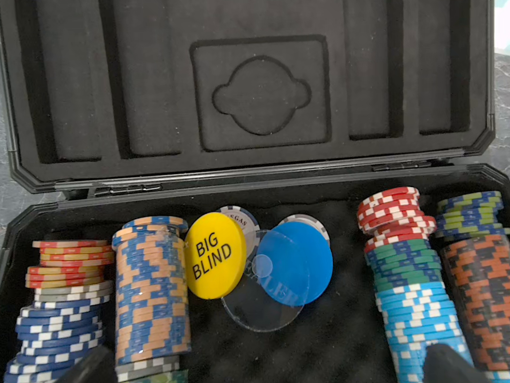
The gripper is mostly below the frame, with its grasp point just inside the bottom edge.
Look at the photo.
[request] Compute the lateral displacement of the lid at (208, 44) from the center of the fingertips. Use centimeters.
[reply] left by 3.9cm
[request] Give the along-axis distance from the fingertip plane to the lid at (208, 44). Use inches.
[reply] approx. 6.4in
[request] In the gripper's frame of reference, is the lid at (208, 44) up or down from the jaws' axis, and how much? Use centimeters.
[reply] up by 7.2cm
